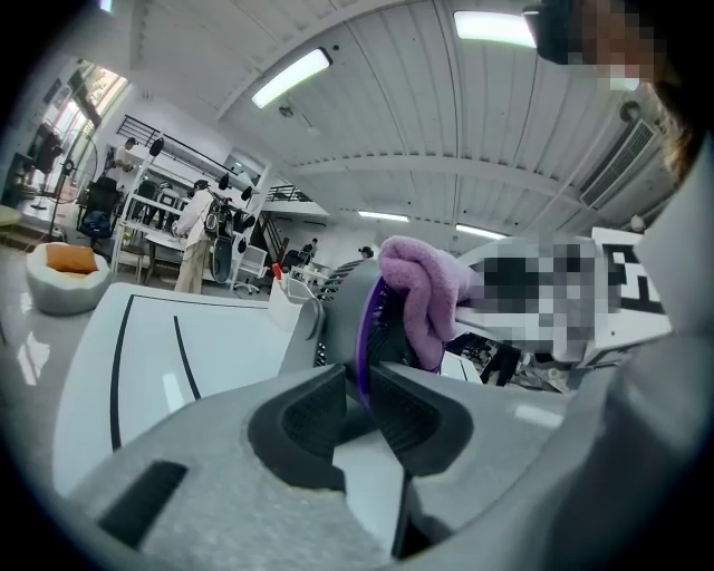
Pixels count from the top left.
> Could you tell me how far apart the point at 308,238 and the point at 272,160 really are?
~2.78 m
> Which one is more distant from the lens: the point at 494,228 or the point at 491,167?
The point at 494,228
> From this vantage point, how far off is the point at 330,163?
~2.77 m
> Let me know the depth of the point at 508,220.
~2.42 m
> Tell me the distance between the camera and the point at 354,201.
~4.20 m
